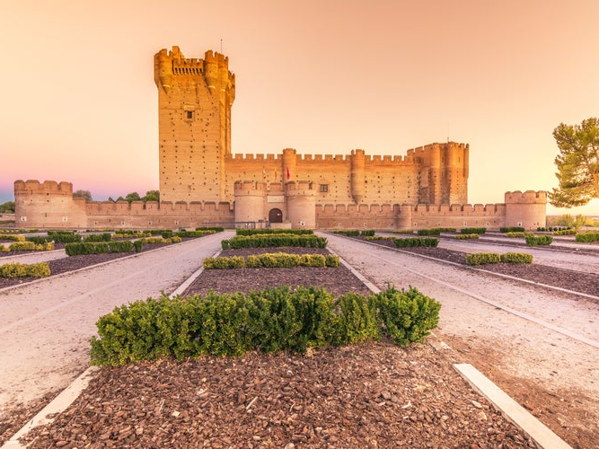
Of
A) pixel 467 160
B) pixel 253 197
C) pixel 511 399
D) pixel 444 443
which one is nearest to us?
pixel 444 443

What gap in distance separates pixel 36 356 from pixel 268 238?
361 inches

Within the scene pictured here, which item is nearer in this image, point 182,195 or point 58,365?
point 58,365

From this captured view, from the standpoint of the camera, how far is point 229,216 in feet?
104

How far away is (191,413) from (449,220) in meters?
35.3

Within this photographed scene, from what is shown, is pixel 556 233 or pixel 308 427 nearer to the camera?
pixel 308 427

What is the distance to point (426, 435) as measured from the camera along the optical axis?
177 centimetres

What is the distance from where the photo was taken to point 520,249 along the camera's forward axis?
1205 centimetres

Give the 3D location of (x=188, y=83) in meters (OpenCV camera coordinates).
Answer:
(-12.22, -15.51, 35.03)

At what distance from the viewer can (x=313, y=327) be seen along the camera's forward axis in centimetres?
299

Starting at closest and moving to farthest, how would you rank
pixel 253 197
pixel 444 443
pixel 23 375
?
pixel 444 443
pixel 23 375
pixel 253 197

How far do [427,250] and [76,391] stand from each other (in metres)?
10.8

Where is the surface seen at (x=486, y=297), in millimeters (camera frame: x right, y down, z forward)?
(3042, 1190, 4959)

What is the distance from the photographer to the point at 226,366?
2675mm

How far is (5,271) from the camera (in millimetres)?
6996

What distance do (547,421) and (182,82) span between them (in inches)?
1570

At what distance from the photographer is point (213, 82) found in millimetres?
34692

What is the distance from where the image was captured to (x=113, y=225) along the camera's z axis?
30890mm

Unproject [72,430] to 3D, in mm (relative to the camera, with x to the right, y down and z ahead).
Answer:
(-1333, 1214, 1895)

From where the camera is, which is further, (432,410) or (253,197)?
(253,197)

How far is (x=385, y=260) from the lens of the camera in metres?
9.01

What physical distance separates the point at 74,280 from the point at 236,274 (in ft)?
10.8

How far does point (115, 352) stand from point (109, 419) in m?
0.88
